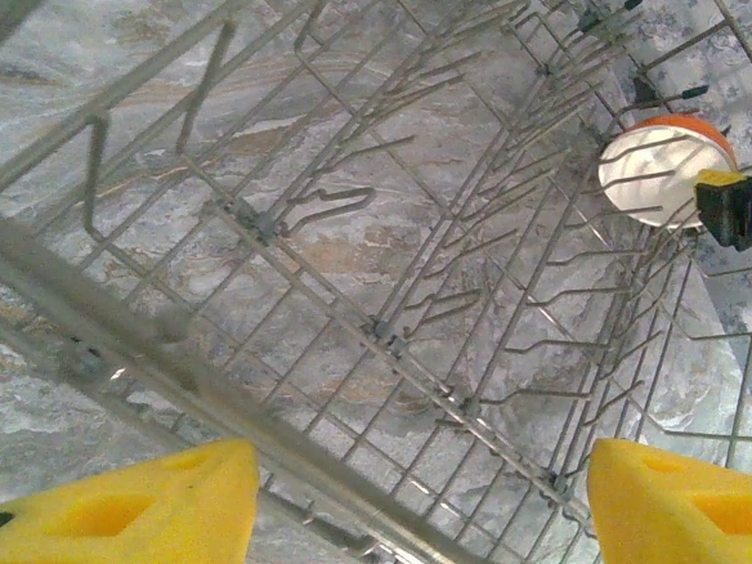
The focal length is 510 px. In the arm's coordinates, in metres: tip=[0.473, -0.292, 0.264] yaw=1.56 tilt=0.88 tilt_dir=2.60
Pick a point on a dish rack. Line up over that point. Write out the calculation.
Dish rack: pixel (393, 395)
Where the gripper would land: (204, 437)
Gap right in the image ≈ 0.124 m
Gap up in the image ≈ 0.026 m
Image right, in the arm's axes = (cos(yaw), sin(yaw)) = (cos(1.56), sin(1.56)) = (0.011, 1.000)
Image up, in the arm's axes = (-sin(yaw), cos(yaw)) = (-1.000, 0.011)
Move = gap right × image right + gap up × image up = 0.124 × (0.011, 1.000) + 0.026 × (-1.000, 0.011) = (-0.025, 0.124) m
Goal = tip + move = (0.473, -0.292) + (-0.025, 0.124) = (0.448, -0.168) m
Distance to move = √((-0.025)² + 0.124²) = 0.126 m
Lined up to begin with (within 0.02 m)? 0.126 ≥ 0.02, so no
